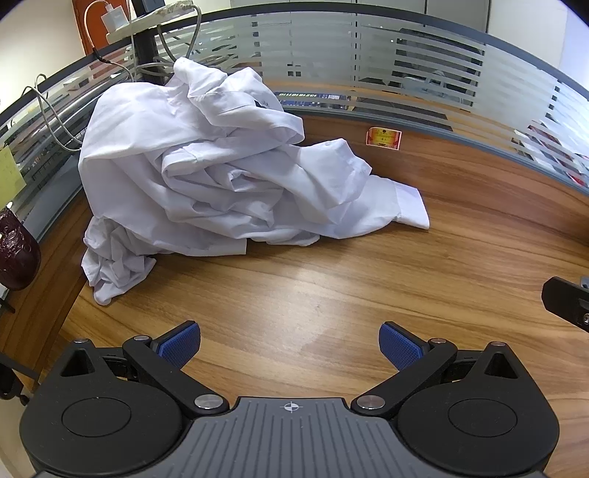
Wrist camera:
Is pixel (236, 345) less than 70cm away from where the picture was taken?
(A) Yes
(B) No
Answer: A
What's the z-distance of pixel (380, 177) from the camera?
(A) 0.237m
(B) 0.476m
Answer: B
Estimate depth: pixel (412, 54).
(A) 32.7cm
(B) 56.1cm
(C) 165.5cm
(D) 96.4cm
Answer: A
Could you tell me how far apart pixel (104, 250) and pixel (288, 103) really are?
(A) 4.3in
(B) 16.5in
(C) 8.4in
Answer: B
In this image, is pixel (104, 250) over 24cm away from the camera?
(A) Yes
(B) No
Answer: A
